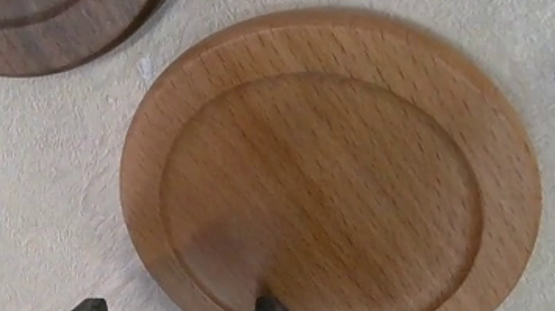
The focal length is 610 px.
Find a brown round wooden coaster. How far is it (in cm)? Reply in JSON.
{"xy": [322, 160], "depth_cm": 12.4}
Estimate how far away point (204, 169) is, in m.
0.132
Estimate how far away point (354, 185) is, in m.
0.125
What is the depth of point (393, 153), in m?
0.119
